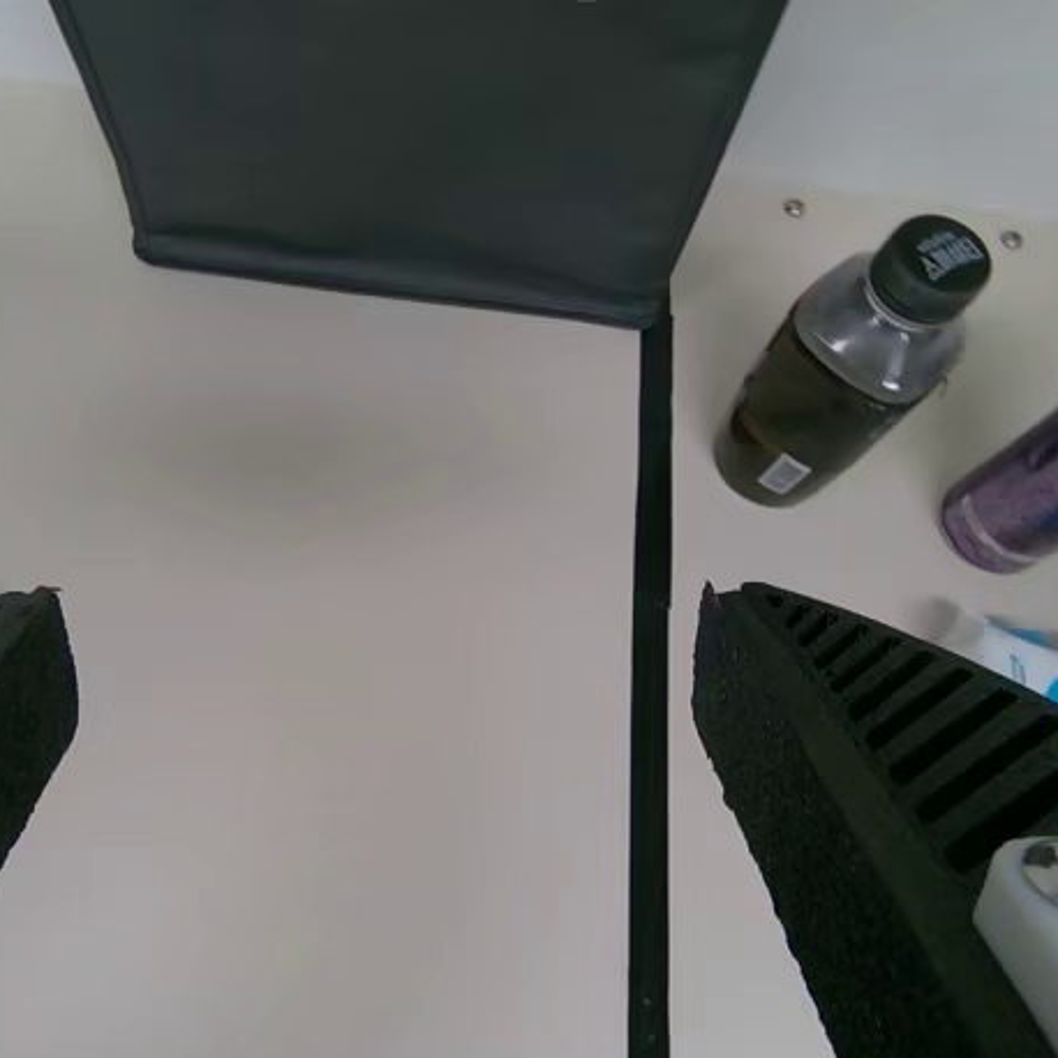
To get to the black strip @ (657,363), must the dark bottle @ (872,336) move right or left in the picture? Left
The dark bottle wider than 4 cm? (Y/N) Y
